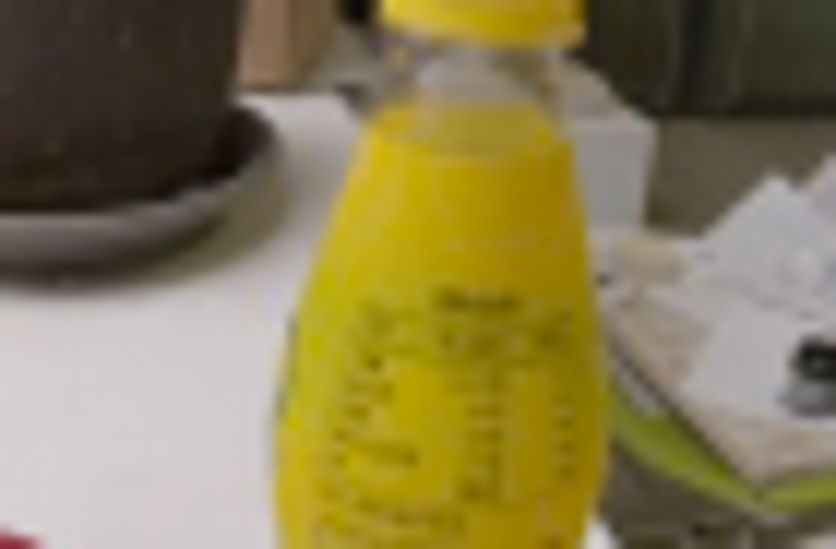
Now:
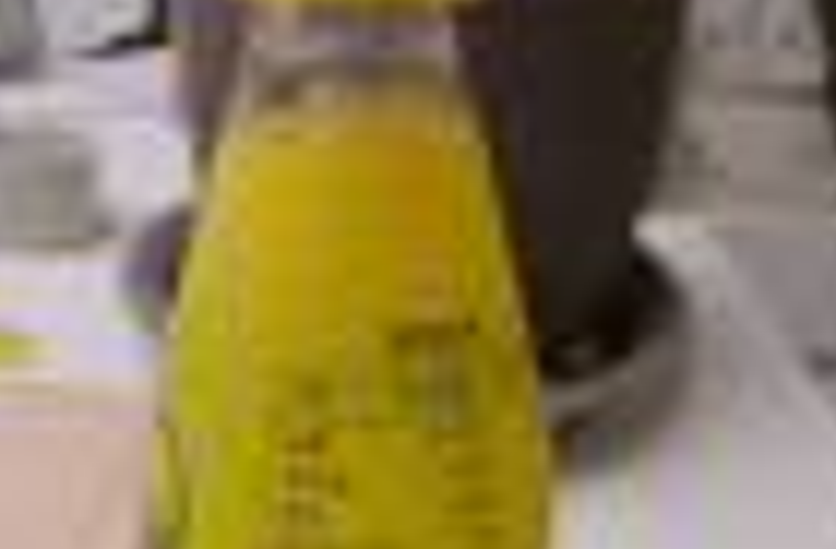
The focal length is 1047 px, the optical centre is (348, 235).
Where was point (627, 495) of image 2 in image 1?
[223, 294]
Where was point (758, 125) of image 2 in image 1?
hidden
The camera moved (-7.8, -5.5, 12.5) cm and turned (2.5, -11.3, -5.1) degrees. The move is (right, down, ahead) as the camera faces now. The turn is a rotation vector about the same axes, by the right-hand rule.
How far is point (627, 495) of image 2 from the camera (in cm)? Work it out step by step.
Same point in image 1: (223, 294)
Lens distortion: too large to triangulate
Depth by eye ≈ 40.6 cm
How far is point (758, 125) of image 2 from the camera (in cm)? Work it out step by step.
Same point in image 1: hidden, so can't triangulate
Depth by eye ≈ 211.7 cm
